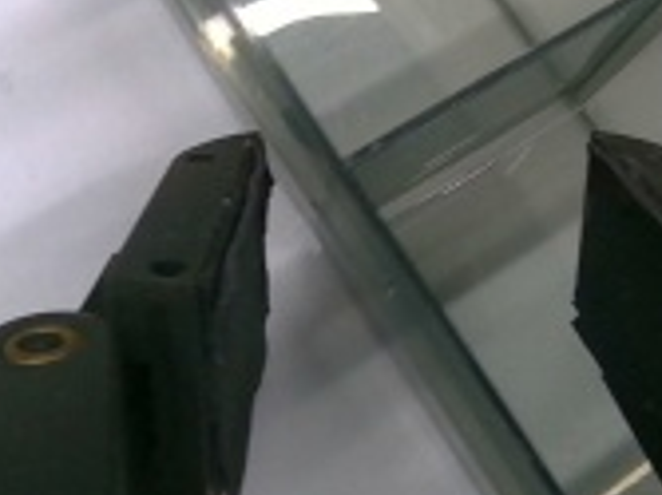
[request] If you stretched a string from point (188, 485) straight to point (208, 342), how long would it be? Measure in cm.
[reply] 1.3 cm
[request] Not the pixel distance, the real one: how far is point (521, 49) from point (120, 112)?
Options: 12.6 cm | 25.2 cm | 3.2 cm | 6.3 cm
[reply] 6.3 cm
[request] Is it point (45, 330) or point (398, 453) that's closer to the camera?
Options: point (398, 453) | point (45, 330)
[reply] point (45, 330)
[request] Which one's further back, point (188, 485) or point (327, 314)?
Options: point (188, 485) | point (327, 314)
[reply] point (327, 314)
